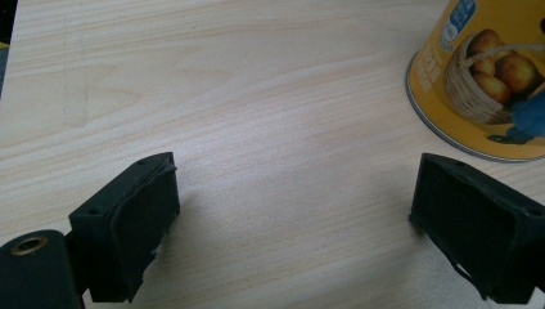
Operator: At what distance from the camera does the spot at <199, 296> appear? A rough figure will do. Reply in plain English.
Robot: From the viewpoint of this photo, the spot at <199, 296> is 9 centimetres away.
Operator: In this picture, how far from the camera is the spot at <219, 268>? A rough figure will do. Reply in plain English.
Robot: The distance from the camera to the spot at <219, 268> is 9 centimetres.
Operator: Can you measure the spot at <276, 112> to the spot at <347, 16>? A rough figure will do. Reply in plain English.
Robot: Between the spot at <276, 112> and the spot at <347, 16>, the distance is 8 centimetres.
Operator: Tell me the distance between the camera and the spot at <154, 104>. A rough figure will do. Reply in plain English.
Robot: Looking through the camera, the spot at <154, 104> is about 12 centimetres away.
